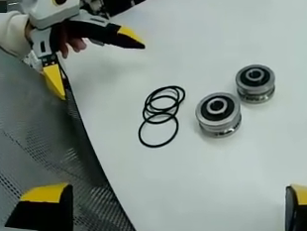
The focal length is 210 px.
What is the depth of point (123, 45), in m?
0.30
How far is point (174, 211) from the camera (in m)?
0.14
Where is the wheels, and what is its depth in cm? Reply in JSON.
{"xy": [218, 113], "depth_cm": 18.0}
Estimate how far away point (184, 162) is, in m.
0.18
